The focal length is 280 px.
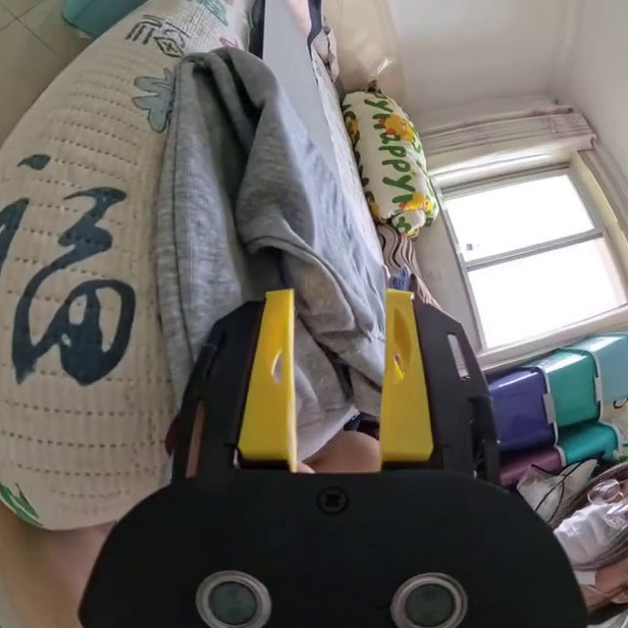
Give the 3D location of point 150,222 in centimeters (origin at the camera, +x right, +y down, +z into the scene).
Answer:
(-8.8, -4.6, 12.7)

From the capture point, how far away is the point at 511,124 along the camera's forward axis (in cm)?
165.2

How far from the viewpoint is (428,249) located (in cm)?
191.4

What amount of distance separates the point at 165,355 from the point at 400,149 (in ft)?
5.986

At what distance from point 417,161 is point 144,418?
6.262ft

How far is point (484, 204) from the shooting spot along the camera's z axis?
1980 mm

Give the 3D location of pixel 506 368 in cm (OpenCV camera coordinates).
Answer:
(114.1, 35.5, 139.1)

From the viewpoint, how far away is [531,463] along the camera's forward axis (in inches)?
37.61

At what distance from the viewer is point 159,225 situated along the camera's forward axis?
0.126 meters

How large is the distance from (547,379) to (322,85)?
1.798 m

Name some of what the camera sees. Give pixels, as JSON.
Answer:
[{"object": "flat gray board", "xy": [289, 59]}, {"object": "bed", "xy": [42, 294]}, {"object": "gray hoodie", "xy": [258, 196]}]

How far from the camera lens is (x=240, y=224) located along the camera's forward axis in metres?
0.170

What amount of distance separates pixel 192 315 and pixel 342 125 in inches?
64.86

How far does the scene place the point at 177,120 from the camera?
0.460 ft

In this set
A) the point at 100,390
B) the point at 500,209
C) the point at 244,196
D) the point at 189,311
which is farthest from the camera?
the point at 500,209

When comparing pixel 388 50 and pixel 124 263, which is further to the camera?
pixel 388 50

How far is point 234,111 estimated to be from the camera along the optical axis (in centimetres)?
17.4

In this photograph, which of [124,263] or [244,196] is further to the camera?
[244,196]
